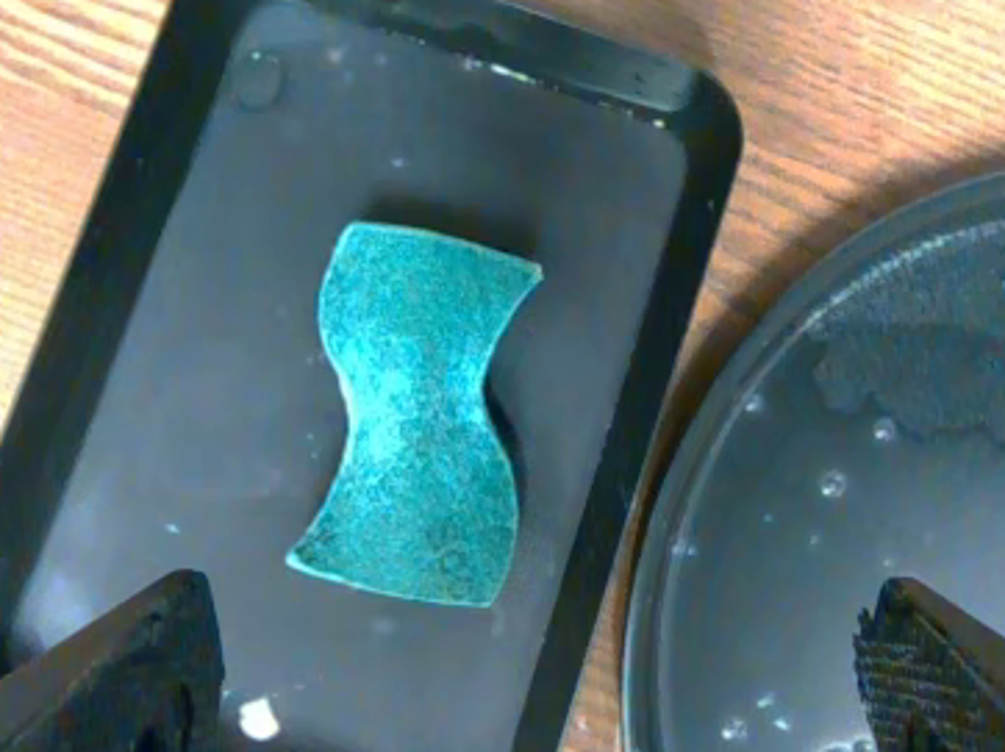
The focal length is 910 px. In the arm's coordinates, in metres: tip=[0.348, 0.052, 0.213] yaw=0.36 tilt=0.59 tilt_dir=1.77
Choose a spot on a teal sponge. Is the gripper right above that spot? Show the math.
Teal sponge: pixel (409, 536)
Where the gripper would land: (476, 486)
Gap right in the image ≈ -0.021 m
Gap up in the image ≈ -0.016 m
Image right, in the arm's axes = (cos(yaw), sin(yaw)) = (cos(0.36), sin(0.36)) = (0.936, 0.352)
Image up, in the arm's axes = (-sin(yaw), cos(yaw)) = (-0.352, 0.936)
Move = gap right × image right + gap up × image up = -0.021 × (0.936, 0.352) + (-0.016) × (-0.352, 0.936) = (-0.014, -0.022) m
Target = tip + move = (0.348, 0.052) + (-0.014, -0.022) = (0.334, 0.030) m
Distance to move = √((-0.014)² + (-0.022)²) = 0.026 m
Lined up (within 0.02 m)? 0.026 ≥ 0.02, so no
